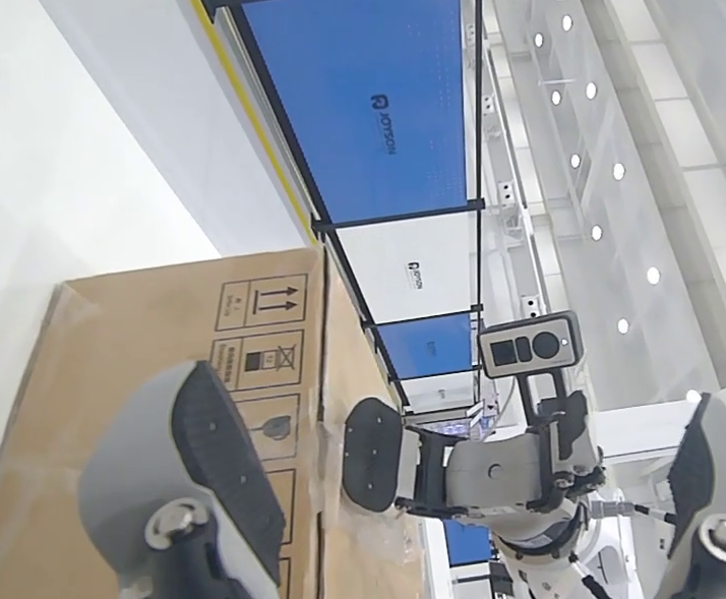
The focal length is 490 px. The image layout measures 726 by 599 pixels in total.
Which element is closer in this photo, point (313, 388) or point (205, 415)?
point (205, 415)

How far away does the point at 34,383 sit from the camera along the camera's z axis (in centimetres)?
28.4

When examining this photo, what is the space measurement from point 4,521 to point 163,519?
8.28 inches

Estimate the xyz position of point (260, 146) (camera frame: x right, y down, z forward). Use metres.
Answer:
(-0.474, -0.718, 2.561)

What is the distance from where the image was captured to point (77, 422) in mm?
260

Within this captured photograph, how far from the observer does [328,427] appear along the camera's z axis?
24.4 centimetres

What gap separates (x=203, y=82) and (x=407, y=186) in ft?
4.36

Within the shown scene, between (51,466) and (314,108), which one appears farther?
(314,108)

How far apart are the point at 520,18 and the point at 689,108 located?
4.04m

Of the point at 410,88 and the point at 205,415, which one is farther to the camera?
the point at 410,88

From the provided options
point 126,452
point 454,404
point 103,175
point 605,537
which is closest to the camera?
point 126,452

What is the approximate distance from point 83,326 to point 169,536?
249mm

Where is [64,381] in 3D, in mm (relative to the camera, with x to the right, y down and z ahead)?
(-156, 44, 279)

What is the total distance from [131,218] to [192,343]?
0.624 ft

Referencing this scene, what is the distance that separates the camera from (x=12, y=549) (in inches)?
8.89

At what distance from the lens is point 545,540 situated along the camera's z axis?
0.891 ft

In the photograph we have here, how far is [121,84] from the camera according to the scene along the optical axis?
1533 mm

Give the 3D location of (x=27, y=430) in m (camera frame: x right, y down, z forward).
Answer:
(-0.168, 0.066, 0.265)

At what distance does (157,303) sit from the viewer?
0.972 ft

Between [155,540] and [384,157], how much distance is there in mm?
2930

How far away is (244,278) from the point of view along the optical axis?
0.29 metres

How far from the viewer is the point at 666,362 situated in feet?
19.44

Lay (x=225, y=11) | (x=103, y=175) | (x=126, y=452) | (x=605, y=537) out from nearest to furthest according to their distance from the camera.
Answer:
1. (x=126, y=452)
2. (x=605, y=537)
3. (x=103, y=175)
4. (x=225, y=11)
